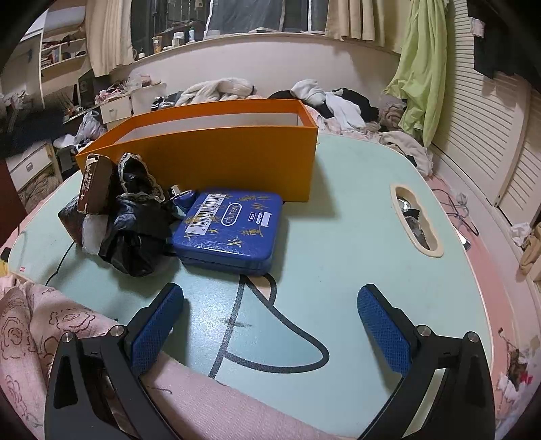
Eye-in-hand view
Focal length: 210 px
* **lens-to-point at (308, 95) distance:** 88.1 cm.
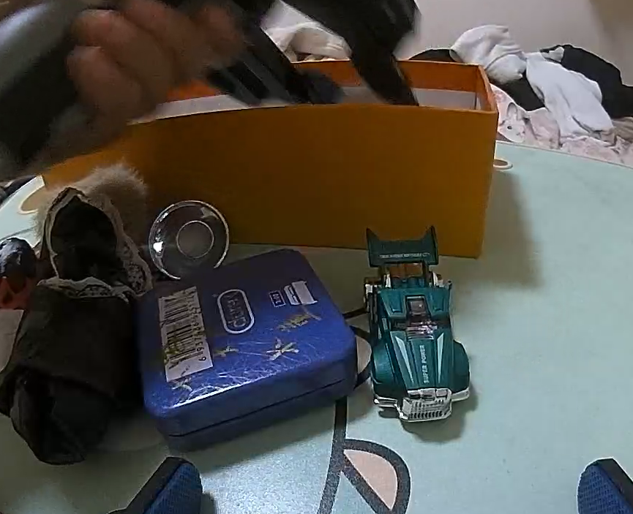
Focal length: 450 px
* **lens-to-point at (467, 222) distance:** 16.6 cm.
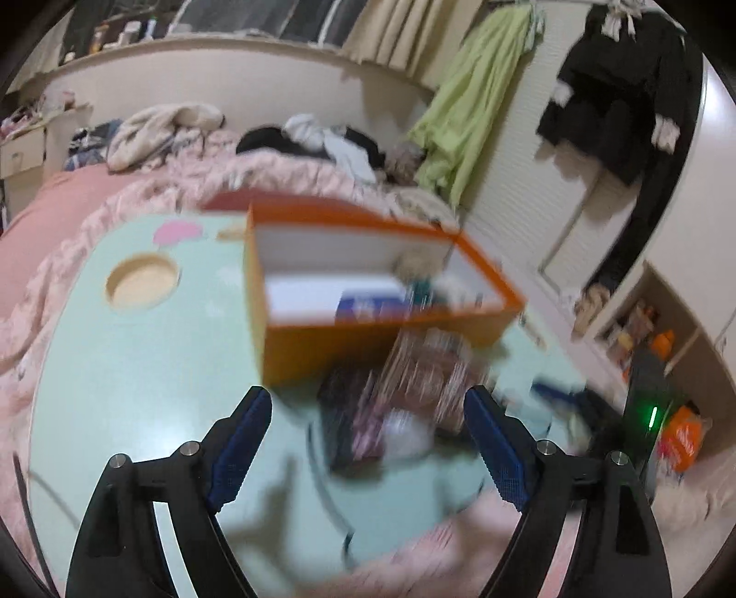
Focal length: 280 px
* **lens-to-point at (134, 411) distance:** 12.5 cm.
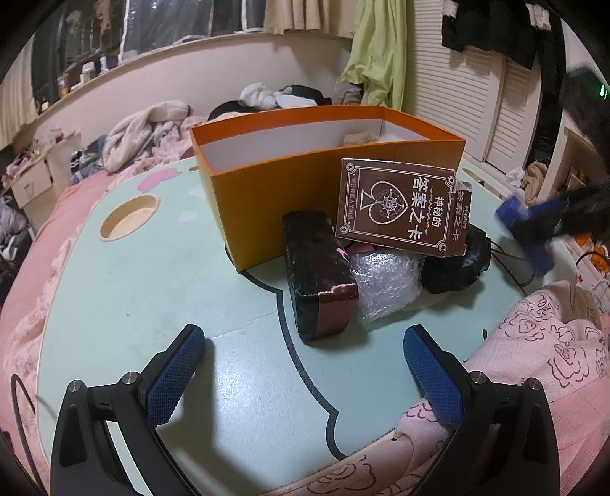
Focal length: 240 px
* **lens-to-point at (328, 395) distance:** 9.4 cm.
